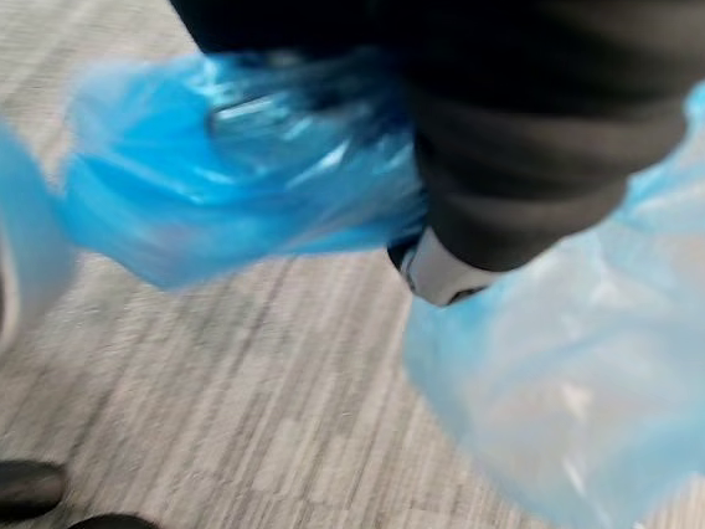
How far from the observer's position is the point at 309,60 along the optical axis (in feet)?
0.233

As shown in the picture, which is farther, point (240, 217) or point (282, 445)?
point (282, 445)

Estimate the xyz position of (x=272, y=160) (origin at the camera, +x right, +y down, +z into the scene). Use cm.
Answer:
(-1.7, -2.2, 8.0)

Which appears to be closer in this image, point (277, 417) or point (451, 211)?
point (451, 211)

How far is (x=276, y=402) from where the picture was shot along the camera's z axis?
58.2cm

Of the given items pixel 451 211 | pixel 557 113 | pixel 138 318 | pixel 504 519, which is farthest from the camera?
pixel 504 519

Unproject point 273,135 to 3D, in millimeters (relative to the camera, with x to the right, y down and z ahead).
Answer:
(-16, -26, 77)

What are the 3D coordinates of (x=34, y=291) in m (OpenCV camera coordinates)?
(-0.099, 0.008, 0.123)

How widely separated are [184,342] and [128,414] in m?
0.103

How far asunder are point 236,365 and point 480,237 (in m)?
0.545

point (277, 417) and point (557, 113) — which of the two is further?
point (277, 417)

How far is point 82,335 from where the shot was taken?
0.470 m

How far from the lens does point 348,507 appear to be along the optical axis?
633 millimetres

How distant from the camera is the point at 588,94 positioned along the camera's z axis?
0.045 metres

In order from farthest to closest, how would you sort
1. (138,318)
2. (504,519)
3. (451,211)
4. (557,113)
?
(504,519) → (138,318) → (451,211) → (557,113)

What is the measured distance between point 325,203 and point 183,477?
563 mm

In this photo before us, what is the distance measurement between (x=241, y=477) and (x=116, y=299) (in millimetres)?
300

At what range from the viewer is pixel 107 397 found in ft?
1.567

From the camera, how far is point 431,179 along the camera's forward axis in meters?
0.068

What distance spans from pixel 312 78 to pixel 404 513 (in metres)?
0.800

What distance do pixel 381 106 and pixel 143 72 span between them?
0.169ft

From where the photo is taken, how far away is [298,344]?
0.610 metres

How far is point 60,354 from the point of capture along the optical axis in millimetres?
459
